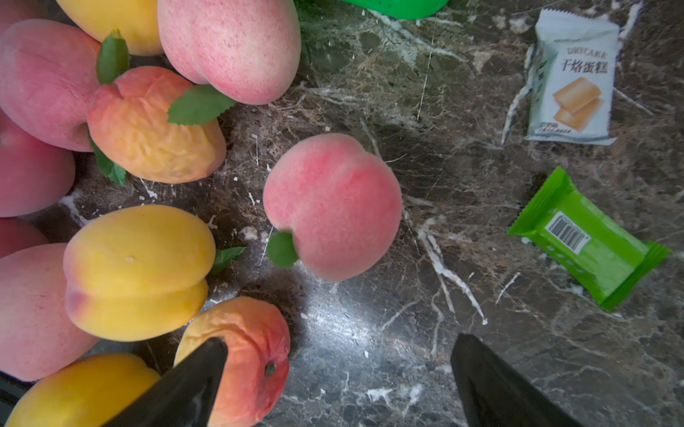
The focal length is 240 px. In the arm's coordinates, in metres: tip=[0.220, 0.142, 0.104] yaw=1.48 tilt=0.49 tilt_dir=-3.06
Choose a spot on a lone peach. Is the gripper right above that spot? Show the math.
Lone peach: pixel (331, 207)
Spot straight below the gripper: (353, 282)
Gap right in the image ~ -0.008 m
Gap up in the image ~ 0.053 m
Image right, in the arm's axes = (cos(yaw), sin(yaw)) = (cos(1.48), sin(1.48)) = (0.091, 0.996)
Image up, in the arm's axes = (-sin(yaw), cos(yaw)) = (-0.996, 0.091)
Move = gap right * image right + gap up * image up = -0.008 * (0.091, 0.996) + 0.053 * (-0.996, 0.091) = (-0.054, -0.003) m
Target = tip + move = (0.220, 0.142) + (-0.054, -0.003) = (0.166, 0.139) m
Distance to move = sqrt((-0.054)**2 + (-0.003)**2) = 0.054 m
Lined up (within 0.02 m)? 0.054 >= 0.02, so no
